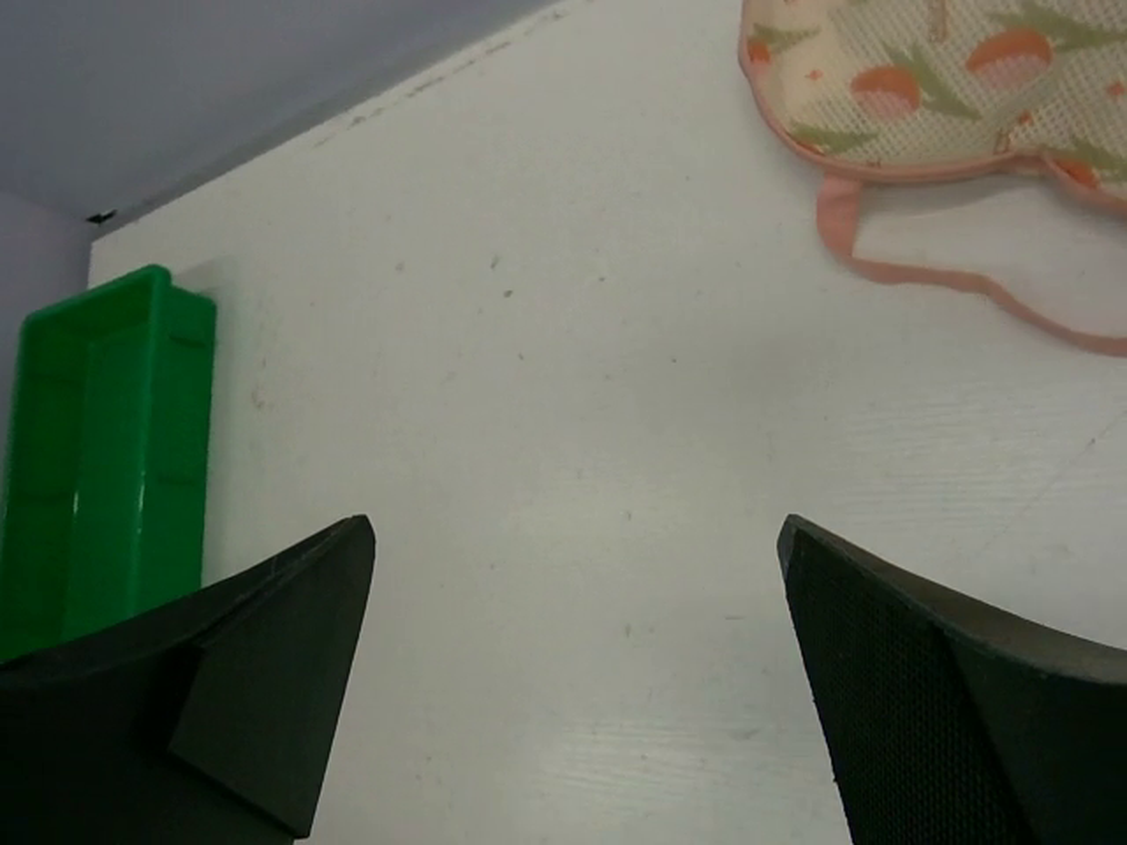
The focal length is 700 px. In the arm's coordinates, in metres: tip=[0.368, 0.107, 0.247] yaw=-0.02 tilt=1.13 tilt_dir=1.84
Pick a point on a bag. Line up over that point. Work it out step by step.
Bag: at (935, 80)
Where the gripper would land: (816, 539)
Error right in the image ≈ 0.074 m
Error up in the image ≈ 0.193 m
Image right, in the arm's axes = (cos(yaw), sin(yaw)) = (cos(-0.02), sin(-0.02)) = (1.000, -0.020)
Image up, in the arm's axes = (-sin(yaw), cos(yaw)) = (0.020, 1.000)
Move = error right × image right + error up × image up = 0.074 × (1.000, -0.020) + 0.193 × (0.020, 1.000) = (0.078, 0.192) m
Goal = tip + move = (0.368, 0.107) + (0.078, 0.192) = (0.446, 0.299) m
Length of the move = √(0.078² + 0.192²) = 0.207 m
Already lined up (within 0.02 m)? 0.207 ≥ 0.02, so no
